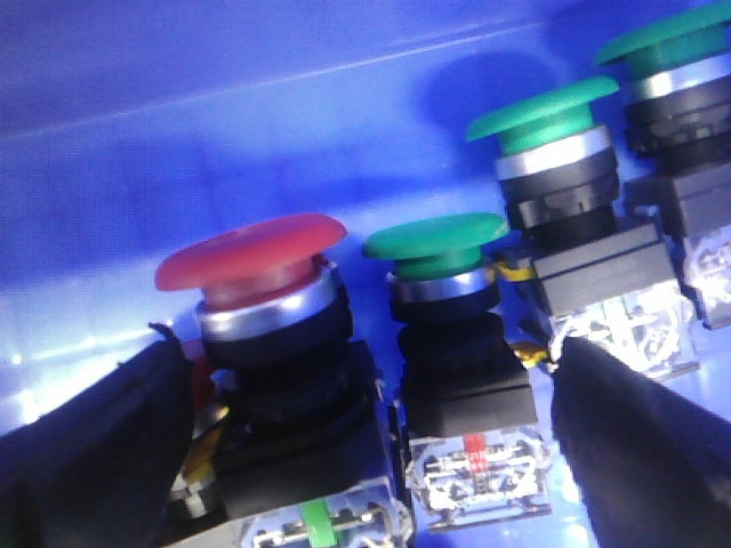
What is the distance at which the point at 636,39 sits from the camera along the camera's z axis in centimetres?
13.9

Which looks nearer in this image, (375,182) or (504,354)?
(504,354)

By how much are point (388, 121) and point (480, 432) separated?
0.298 feet

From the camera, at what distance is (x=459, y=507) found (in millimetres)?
147

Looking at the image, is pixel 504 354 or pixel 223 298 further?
pixel 504 354

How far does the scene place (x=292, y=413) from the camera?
111 mm

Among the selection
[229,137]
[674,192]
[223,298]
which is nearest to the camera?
[223,298]

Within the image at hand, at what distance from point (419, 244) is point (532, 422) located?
5.5 cm

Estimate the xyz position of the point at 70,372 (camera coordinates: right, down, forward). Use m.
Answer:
(-0.087, 0.037, 0.166)

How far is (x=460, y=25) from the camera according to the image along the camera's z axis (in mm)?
164

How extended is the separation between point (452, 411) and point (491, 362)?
0.016 meters

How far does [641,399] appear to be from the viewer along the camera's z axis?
79mm

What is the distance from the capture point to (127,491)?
8.1cm

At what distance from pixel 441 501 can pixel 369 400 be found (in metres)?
0.043

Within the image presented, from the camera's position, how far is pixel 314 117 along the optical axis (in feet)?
0.543

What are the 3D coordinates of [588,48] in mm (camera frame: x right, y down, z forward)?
(66, -60, 168)

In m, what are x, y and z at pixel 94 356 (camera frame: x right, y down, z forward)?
(-0.080, 0.032, 0.167)

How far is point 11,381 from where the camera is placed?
6.51 inches

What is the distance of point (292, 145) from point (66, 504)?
0.382ft

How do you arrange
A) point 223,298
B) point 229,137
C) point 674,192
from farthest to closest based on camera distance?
point 229,137 → point 674,192 → point 223,298

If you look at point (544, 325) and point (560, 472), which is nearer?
point (544, 325)

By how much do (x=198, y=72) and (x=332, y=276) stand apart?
0.082 meters

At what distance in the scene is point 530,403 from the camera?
144mm
